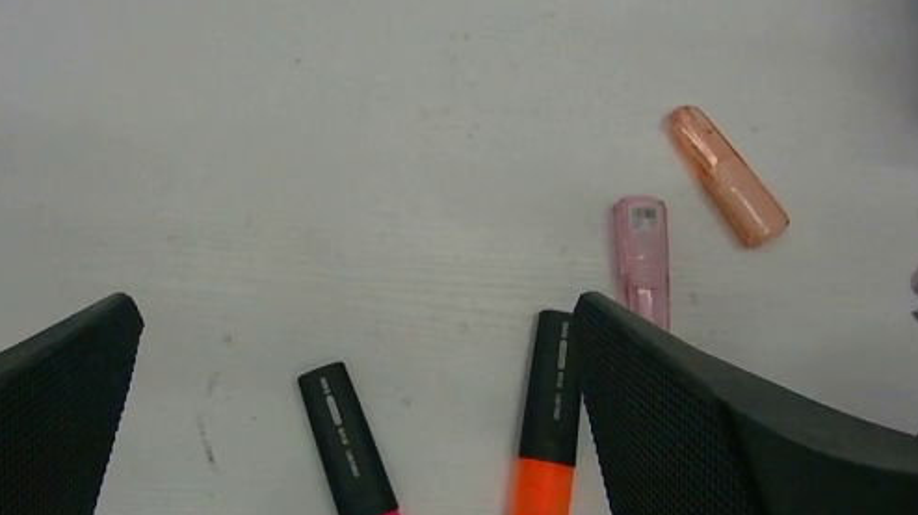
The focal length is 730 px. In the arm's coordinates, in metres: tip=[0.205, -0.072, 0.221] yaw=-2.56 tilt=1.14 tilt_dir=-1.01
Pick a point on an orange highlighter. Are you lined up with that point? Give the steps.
Orange highlighter: at (547, 456)
Going straight down, the gripper lands at: (345, 406)
Gap right in the image ≈ 0.094 m
Gap up in the image ≈ -0.022 m
Image right, in the arm's axes = (cos(yaw), sin(yaw)) = (cos(-2.56), sin(-2.56)) = (-0.836, -0.549)
Image up, in the arm's axes = (-sin(yaw), cos(yaw)) = (0.549, -0.836)
Move = gap right × image right + gap up × image up = 0.094 × (-0.836, -0.549) + (-0.022) × (0.549, -0.836) = (-0.091, -0.033) m
New position = tip + move = (0.205, -0.072) + (-0.091, -0.033) = (0.114, -0.105) m
Distance to move = √((-0.091)² + (-0.033)²) = 0.097 m
Lined up (within 0.02 m)? 0.097 ≥ 0.02, so no
